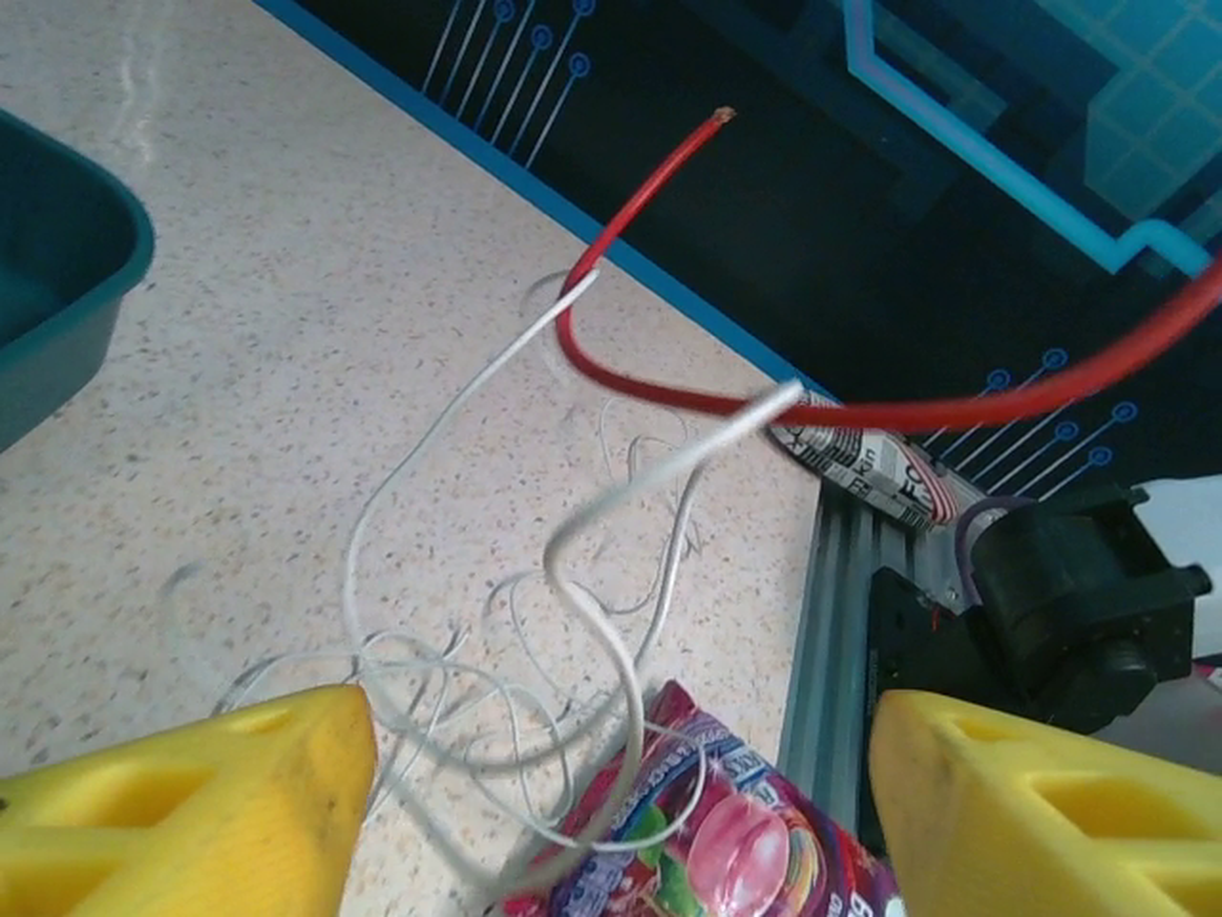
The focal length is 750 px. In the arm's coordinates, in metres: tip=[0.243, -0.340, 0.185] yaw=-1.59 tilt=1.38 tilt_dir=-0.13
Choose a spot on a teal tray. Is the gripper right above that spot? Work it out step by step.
Teal tray: pixel (73, 228)
Going straight down, the gripper lands: below the image
Gap right in the image ≈ -0.169 m
Gap up in the image ≈ 0.213 m
Image right, in the arm's axes = (cos(yaw), sin(yaw)) = (cos(-1.59), sin(-1.59)) = (-0.019, -1.000)
Image up, in the arm's axes = (-sin(yaw), cos(yaw)) = (1.000, -0.019)
Move = gap right × image right + gap up × image up = -0.169 × (-0.019, -1.000) + 0.213 × (1.000, -0.019) = (0.216, 0.165) m
Goal = tip + move = (0.243, -0.340) + (0.216, 0.165) = (0.459, -0.175) m
Distance to move = √(0.216² + 0.165²) = 0.272 m
Lined up (within 0.02 m)? 0.272 ≥ 0.02, so no
